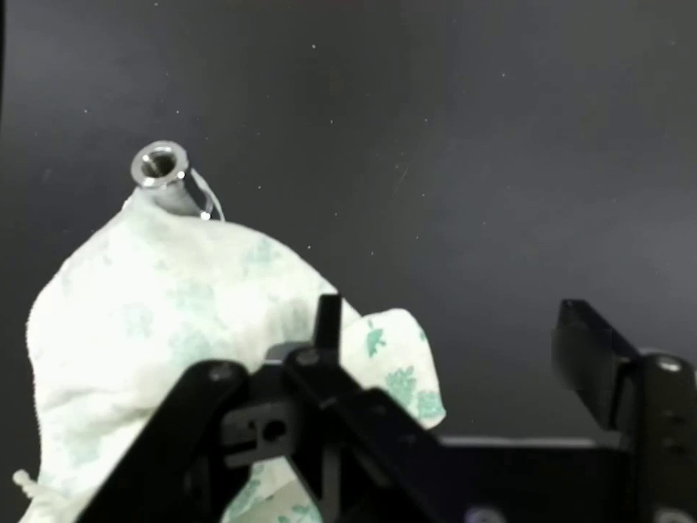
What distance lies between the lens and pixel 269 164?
385mm

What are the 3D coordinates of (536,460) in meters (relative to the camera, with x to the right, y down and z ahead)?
(0.033, 0.034, 0.092)

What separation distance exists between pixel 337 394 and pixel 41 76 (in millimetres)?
391

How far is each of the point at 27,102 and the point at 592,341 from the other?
0.403 meters

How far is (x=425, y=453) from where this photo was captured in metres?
0.084

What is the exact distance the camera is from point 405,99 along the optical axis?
1.295 feet

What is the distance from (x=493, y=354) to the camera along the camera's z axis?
37.6 cm

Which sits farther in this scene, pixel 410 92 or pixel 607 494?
pixel 410 92

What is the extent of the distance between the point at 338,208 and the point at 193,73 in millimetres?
146

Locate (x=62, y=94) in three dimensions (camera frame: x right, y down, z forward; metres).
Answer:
(-0.205, -0.119, 0.385)

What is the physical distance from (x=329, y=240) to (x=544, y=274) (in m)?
0.157

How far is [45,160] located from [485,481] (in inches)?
15.49

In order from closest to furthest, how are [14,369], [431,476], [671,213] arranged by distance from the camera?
[431,476] < [14,369] < [671,213]

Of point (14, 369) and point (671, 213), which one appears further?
point (671, 213)

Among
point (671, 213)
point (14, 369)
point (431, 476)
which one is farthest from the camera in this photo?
point (671, 213)

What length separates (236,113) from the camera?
1.275 feet

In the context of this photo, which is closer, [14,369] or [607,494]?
[607,494]

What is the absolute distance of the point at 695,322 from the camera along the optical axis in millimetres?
384

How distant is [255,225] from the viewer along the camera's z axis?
1.245ft

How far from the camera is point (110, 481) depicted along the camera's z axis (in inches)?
3.29

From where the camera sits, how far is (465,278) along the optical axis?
0.381 meters

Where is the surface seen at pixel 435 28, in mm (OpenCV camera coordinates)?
(66, -176, 403)

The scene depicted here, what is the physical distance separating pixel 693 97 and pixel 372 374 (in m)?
0.387
